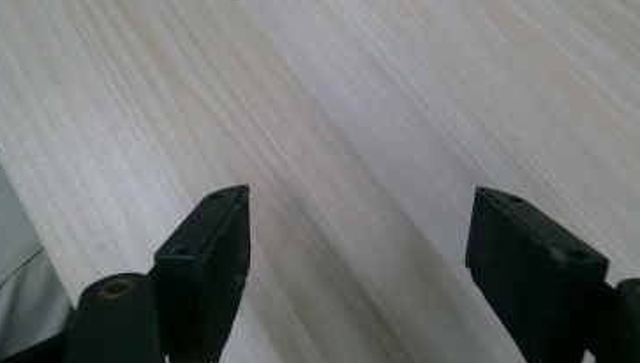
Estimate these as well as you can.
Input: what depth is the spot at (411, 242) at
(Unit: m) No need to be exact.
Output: 0.13 metres
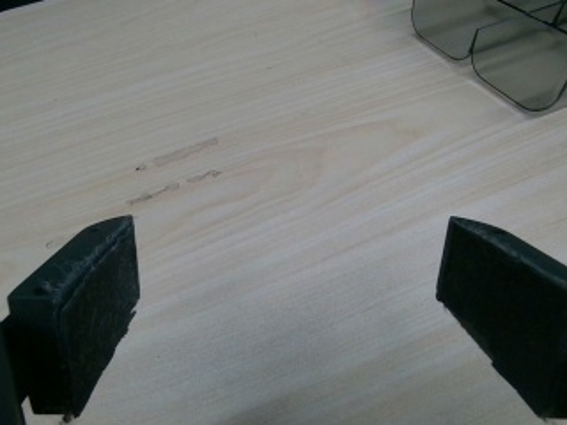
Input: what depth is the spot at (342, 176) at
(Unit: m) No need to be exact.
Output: 0.21 metres
